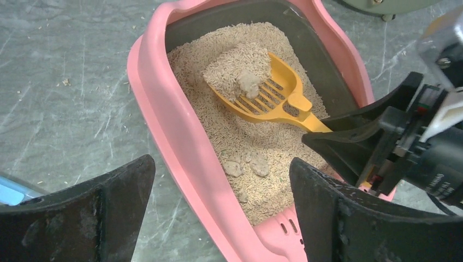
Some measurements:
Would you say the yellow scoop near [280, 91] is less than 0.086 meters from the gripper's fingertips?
Nope
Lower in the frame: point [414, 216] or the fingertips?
Point [414, 216]
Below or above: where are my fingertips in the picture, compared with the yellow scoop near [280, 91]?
Below
